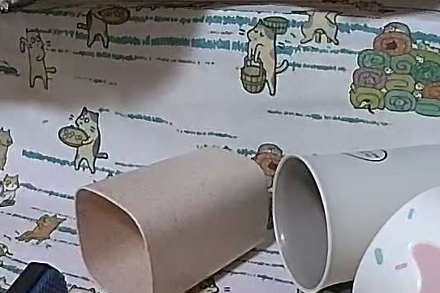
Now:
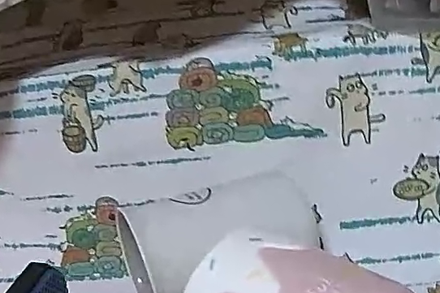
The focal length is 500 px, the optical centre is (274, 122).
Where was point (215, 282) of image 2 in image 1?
[413, 231]
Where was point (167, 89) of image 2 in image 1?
[360, 47]
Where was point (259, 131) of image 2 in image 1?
out of view
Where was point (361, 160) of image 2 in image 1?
out of view
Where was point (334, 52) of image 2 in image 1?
out of view
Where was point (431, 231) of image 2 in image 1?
out of view
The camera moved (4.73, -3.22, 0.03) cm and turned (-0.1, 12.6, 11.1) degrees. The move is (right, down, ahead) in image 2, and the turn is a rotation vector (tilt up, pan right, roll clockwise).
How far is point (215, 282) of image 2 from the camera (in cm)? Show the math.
Match in image 1: (413, 231)
Lens distortion: too large to triangulate
Estimated depth ≈ 21.4 cm
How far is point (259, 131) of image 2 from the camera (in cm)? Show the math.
Match in image 1: out of view, so can't triangulate
Estimated depth ≈ 35.4 cm
